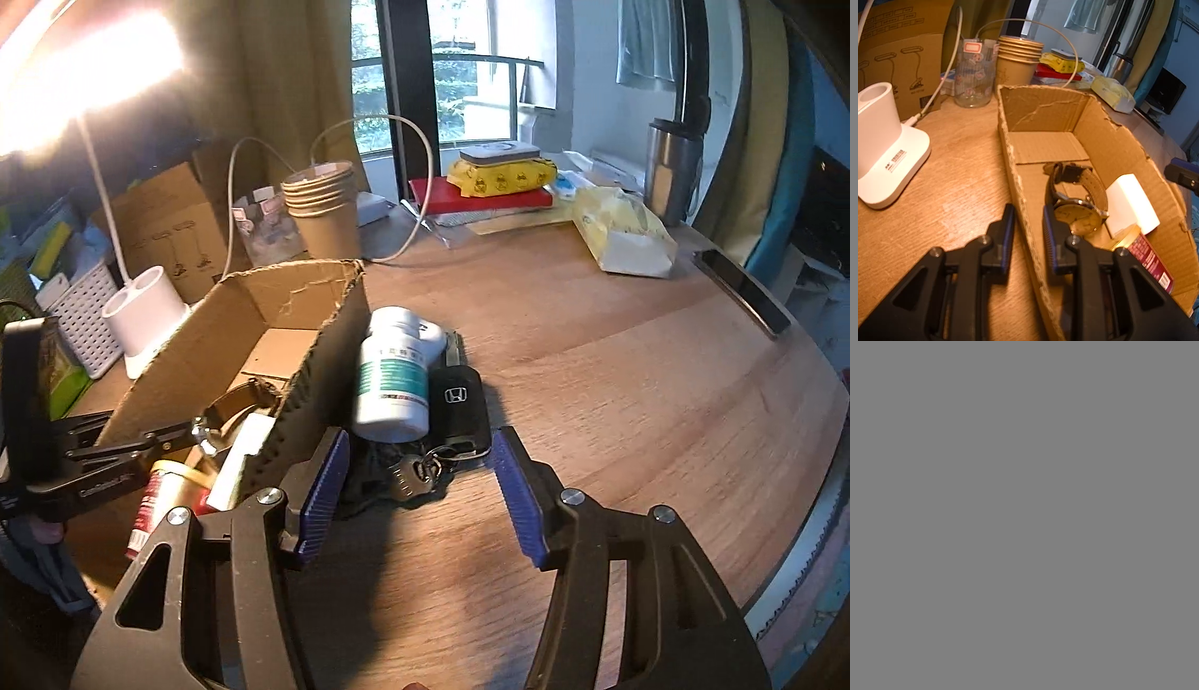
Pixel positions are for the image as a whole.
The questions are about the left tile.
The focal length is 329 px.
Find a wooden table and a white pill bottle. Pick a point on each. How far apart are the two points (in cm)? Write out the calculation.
Wooden table: at (611, 372), depth ≈ 21.6 cm
White pill bottle: at (395, 382), depth ≈ 17.2 cm
Gap across the image ≈ 15.7 cm
Depth gap = 21.6 − 17.2 = 4.4 cm
Straight-line distance = √(gap across the image² + depth gap²) = √(15.7² + 4.4²) = 16.3 cm
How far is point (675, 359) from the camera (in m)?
0.213
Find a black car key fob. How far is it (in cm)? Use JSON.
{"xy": [460, 409], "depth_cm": 19.0}
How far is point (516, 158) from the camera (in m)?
0.348
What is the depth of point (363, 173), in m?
0.441
